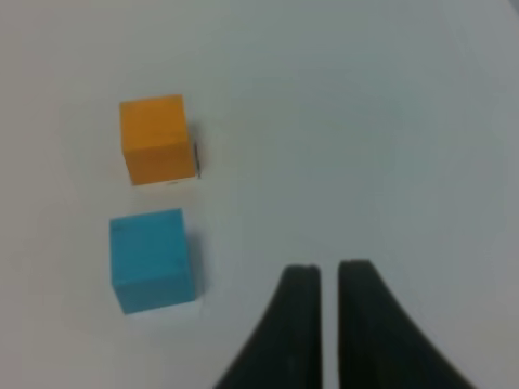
Scanning this photo from bottom to top, which of the orange block at pixel (155, 145) or the blue cube at pixel (151, 267) do you reach last? Return JSON. -> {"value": "the orange block"}
If you guide a person sharing the camera's view toward the orange block at pixel (155, 145) by clock directions, with 12 straight ahead, is it closer to 3 o'clock or 9 o'clock? Return JSON. -> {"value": "9 o'clock"}
Does the right side of the frame lie nearer to the orange block at pixel (155, 145) than the left side does? Return JSON. -> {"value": "no"}
